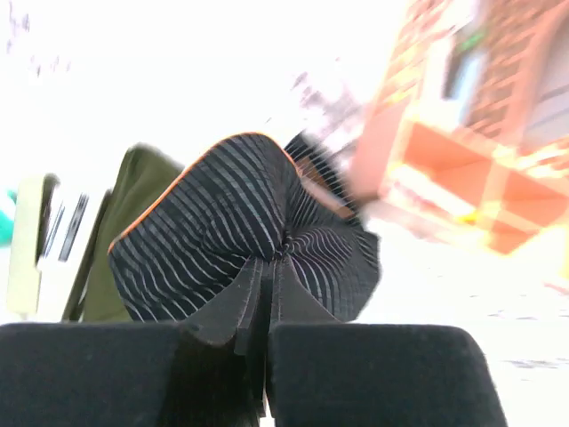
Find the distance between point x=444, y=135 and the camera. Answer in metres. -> 0.255
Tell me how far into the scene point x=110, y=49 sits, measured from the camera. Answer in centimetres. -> 27.4
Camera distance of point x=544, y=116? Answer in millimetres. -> 256
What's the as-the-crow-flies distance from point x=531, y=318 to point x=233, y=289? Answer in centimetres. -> 38.8
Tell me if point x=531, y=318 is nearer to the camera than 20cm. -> No.
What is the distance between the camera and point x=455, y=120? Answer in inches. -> 12.2
